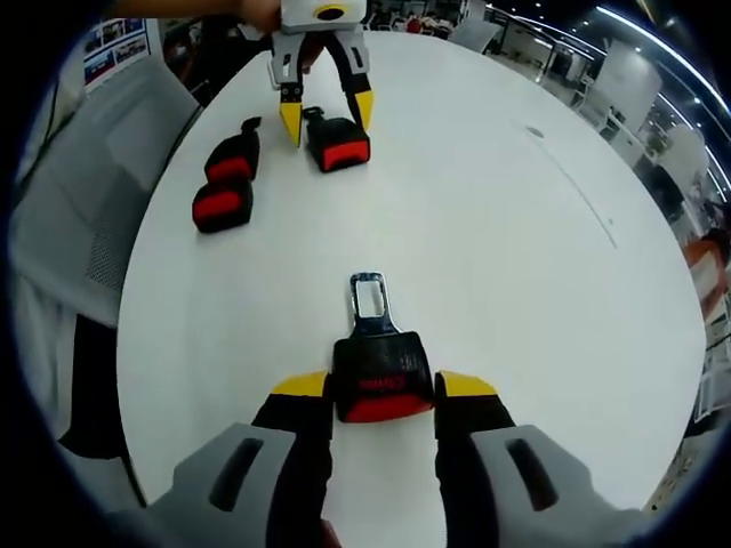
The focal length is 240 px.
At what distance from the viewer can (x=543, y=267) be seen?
0.189m

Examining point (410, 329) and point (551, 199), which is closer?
point (410, 329)

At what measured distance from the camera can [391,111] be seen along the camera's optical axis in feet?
0.999

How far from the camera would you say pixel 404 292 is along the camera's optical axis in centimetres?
16.6

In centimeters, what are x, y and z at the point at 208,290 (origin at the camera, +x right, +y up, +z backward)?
(-12.5, -1.3, -15.4)

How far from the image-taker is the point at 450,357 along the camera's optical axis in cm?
14.6

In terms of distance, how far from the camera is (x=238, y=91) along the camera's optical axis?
35.3 centimetres

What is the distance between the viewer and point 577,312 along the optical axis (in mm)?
168

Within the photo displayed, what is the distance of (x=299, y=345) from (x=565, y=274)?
0.249 metres

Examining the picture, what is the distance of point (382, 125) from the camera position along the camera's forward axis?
281mm

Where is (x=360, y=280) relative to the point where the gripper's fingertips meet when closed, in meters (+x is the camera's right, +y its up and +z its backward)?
(-0.012, 0.058, -0.036)

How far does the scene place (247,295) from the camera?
0.512ft

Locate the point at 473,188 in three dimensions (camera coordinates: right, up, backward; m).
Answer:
(0.106, 0.090, -0.230)

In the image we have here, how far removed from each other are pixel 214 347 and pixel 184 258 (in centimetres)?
9.0

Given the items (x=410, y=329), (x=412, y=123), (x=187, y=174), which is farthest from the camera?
(x=412, y=123)

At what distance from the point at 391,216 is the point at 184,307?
186 millimetres

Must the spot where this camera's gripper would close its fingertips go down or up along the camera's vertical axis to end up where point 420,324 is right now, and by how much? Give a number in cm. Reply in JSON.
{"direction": "up", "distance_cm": 2.8}

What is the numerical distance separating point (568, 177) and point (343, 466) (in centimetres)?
48.4

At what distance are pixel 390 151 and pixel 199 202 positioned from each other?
0.670 feet

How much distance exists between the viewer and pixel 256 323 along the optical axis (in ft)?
0.481

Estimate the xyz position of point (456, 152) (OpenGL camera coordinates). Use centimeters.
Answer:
(10.5, 15.3, -26.5)

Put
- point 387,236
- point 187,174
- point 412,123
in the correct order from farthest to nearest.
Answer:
1. point 412,123
2. point 187,174
3. point 387,236

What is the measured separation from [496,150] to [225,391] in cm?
40.9

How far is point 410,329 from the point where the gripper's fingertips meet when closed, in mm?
43

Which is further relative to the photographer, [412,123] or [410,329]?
[412,123]

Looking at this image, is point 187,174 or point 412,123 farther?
point 412,123

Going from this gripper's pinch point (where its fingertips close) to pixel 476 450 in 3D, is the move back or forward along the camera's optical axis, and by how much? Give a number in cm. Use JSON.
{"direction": "back", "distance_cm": 7.4}
